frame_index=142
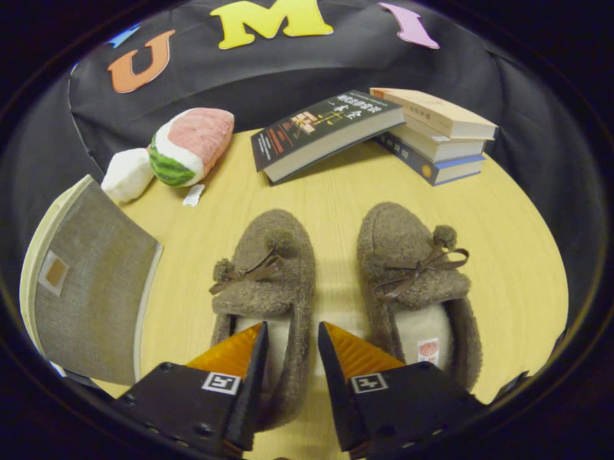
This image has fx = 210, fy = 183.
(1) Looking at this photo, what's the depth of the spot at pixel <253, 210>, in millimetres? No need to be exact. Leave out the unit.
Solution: 286
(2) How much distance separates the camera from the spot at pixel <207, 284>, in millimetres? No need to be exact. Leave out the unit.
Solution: 211
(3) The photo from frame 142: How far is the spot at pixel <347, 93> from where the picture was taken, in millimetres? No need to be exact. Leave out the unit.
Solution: 347
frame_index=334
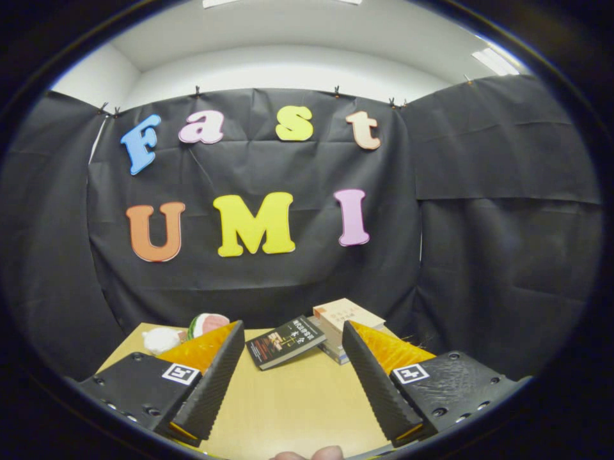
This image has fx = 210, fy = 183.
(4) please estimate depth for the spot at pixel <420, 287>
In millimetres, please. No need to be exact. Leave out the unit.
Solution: 1031
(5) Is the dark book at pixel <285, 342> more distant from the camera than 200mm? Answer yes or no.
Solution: Yes
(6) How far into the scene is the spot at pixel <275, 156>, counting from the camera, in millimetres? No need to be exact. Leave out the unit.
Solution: 932
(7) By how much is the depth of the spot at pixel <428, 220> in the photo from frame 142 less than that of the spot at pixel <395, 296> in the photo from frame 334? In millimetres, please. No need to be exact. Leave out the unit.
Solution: 802
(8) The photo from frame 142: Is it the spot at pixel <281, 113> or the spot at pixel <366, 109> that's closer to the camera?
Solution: spot at pixel <366, 109>
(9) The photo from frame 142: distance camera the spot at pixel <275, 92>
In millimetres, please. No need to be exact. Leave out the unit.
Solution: 490
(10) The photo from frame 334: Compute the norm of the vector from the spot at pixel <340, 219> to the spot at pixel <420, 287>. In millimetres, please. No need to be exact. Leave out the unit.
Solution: 668
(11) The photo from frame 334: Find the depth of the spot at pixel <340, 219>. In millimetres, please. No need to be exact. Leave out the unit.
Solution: 989
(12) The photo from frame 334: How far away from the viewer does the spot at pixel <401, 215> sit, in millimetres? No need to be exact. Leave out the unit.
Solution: 1060
